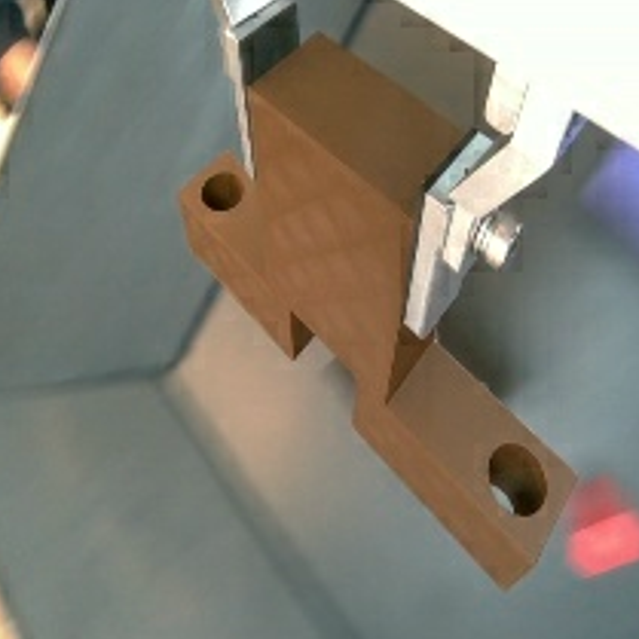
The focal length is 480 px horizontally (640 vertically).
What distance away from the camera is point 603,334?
0.363 metres

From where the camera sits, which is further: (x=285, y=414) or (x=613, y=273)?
(x=285, y=414)

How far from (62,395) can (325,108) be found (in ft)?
1.535

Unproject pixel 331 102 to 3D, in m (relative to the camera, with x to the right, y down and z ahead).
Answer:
(0.004, -0.047, 0.138)

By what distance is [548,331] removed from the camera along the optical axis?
0.378 m

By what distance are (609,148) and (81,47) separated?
439mm

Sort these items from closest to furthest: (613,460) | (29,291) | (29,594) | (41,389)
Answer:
(613,460), (29,594), (29,291), (41,389)

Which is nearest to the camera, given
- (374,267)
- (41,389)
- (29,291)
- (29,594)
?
(374,267)

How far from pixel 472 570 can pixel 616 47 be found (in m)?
0.391

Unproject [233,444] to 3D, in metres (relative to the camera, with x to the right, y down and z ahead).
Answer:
(-0.088, 0.097, 0.492)

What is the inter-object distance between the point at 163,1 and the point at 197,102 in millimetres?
67

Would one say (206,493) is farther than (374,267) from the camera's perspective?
Yes

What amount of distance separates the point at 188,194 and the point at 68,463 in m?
0.345

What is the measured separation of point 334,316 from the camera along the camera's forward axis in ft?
0.532

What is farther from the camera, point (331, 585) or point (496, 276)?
point (331, 585)

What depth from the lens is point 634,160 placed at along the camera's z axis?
31.3 centimetres

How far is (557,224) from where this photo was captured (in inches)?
14.87

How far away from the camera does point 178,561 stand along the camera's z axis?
444mm

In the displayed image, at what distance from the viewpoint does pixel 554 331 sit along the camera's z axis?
1.235ft

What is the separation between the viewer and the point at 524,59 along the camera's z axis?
71mm

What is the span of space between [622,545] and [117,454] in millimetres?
432

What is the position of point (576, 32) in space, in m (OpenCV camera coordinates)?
(0.035, -0.030, 0.065)

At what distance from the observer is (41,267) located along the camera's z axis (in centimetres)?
45.9
